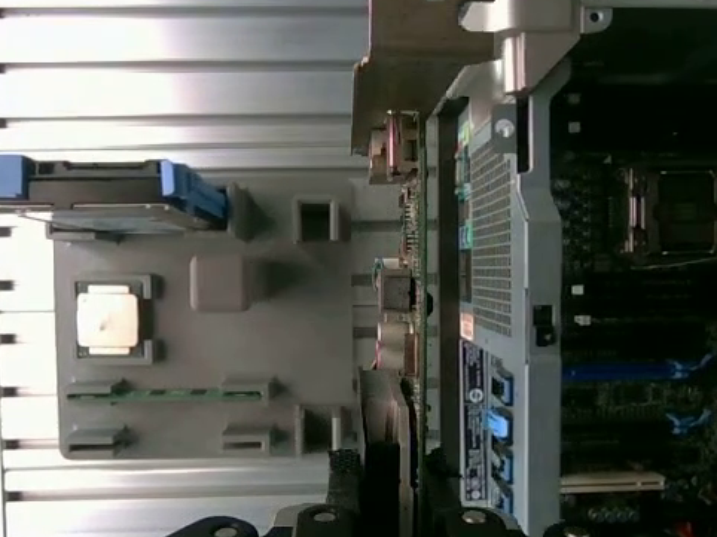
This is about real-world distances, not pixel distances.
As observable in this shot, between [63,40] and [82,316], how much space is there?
0.677 feet

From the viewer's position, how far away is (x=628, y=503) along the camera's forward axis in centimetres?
42.4

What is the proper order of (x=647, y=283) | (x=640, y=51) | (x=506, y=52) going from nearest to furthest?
(x=506, y=52), (x=640, y=51), (x=647, y=283)

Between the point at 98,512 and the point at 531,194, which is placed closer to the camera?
the point at 531,194

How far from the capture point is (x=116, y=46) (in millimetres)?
441

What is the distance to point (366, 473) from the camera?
132mm

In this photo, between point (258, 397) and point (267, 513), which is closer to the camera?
point (258, 397)

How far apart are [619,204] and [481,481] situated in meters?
0.23

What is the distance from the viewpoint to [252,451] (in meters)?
0.41

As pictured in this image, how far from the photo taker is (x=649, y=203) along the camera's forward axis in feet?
1.39

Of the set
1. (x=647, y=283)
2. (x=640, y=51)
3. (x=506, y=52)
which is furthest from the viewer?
(x=647, y=283)

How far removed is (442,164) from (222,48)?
18.5 centimetres

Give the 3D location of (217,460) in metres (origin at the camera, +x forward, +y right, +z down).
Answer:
(0.437, -0.106, 0.145)

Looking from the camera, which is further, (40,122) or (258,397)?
(40,122)

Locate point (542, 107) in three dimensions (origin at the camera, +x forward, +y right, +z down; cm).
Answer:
(29.1, 9.1, -7.9)

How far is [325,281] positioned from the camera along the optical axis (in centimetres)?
43.8

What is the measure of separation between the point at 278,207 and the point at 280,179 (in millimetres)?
21

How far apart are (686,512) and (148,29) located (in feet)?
1.74

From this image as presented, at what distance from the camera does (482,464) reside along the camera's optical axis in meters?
0.43

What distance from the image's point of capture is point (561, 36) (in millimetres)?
277

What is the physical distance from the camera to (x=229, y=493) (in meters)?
0.44

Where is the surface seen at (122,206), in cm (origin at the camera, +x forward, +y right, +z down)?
(28.5, -11.4, -3.0)

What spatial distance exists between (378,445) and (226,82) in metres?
0.37
